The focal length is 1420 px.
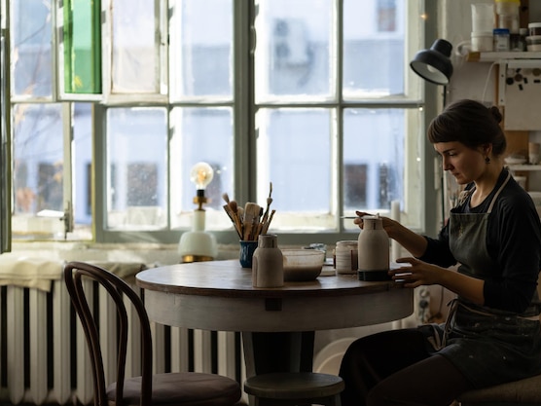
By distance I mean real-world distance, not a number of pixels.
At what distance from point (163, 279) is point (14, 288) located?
98.0 inches

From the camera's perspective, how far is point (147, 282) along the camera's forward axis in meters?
4.17

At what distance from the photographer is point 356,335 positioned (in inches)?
263

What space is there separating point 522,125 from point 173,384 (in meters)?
2.84

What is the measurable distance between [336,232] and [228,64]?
957 millimetres

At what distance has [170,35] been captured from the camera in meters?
6.81

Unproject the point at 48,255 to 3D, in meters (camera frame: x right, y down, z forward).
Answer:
(-1.07, 0.25, 6.89)

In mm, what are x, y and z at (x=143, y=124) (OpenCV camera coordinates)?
(-615, -382, 6900)

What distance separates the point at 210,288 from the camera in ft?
12.8

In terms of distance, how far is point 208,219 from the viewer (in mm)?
6904

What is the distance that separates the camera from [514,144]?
6624 mm

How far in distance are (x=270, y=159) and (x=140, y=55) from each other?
31.2 inches

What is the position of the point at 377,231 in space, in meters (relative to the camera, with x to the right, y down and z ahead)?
(0.31, 0.08, 4.14)

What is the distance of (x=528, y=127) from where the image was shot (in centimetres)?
657

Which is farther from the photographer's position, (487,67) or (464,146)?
(487,67)

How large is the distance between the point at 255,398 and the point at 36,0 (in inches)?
128

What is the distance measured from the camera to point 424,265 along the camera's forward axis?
405cm

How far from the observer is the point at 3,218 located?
6172 millimetres

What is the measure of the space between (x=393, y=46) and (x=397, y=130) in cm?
40

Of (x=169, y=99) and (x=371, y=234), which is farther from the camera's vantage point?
(x=169, y=99)
